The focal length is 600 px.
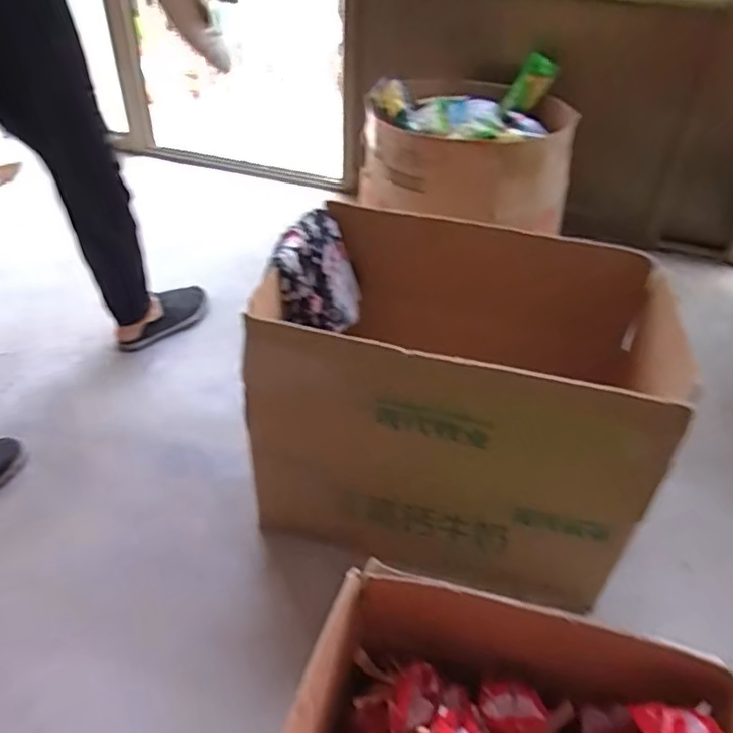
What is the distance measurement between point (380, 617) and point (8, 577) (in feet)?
2.170

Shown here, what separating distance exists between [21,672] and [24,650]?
0.031 metres

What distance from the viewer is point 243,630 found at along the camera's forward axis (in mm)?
867

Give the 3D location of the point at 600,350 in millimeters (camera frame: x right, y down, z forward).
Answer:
(408, -28, 1046)

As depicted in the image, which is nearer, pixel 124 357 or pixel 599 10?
pixel 124 357

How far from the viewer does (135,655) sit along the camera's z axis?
850mm

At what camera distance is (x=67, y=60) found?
0.909 meters

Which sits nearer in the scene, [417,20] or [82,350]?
[82,350]

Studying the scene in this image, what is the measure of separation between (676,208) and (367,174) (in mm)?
869

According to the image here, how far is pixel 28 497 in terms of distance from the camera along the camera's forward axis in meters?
1.040

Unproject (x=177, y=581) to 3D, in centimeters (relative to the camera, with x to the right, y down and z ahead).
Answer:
(-29.8, 34.0, 94.1)

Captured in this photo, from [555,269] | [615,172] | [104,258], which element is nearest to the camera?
[555,269]

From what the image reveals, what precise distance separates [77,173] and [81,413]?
0.456 meters

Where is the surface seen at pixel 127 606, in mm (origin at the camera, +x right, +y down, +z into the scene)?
(-366, 367, 910)

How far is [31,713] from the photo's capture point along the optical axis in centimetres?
78.8

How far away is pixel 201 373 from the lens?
50.73 inches

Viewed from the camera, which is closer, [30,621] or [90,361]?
[30,621]

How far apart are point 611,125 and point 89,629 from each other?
5.546ft

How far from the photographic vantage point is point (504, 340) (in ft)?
3.542

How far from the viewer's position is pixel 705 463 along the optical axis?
43.89 inches

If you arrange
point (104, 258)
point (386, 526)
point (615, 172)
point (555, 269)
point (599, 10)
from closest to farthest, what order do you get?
point (386, 526) < point (555, 269) < point (104, 258) < point (599, 10) < point (615, 172)

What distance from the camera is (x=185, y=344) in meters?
1.342

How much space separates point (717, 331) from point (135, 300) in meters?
1.372
